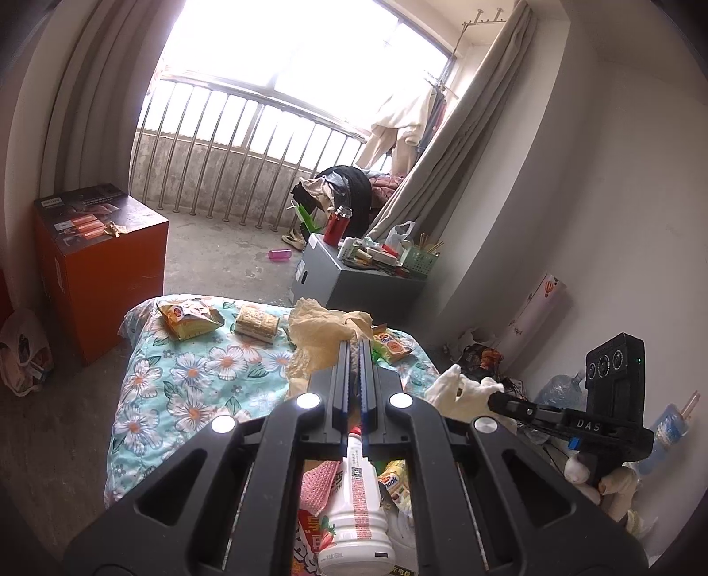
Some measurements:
I need to know: is the grey cabinet at 354,284 over 200cm from the camera?
No.

Distance of the white strawberry-milk bottle at 356,510 from the lens?
About 17.6cm.

Find the depth of the flowered table at 177,377.
About 29.5cm.

Along the viewing direction, how far away is the crumpled yellow-tan paper at 321,335?
About 13.4cm.

